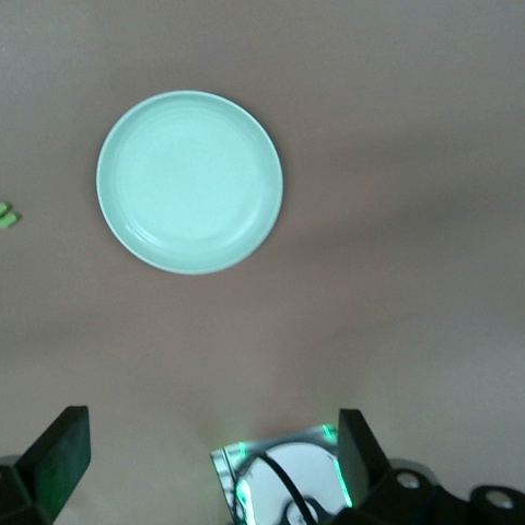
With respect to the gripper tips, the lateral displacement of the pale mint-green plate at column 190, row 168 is 1.8 inches left.
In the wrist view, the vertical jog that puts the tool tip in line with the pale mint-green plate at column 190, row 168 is 5.1 inches up.
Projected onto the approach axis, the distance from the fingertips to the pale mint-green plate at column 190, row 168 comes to 12.6 inches.
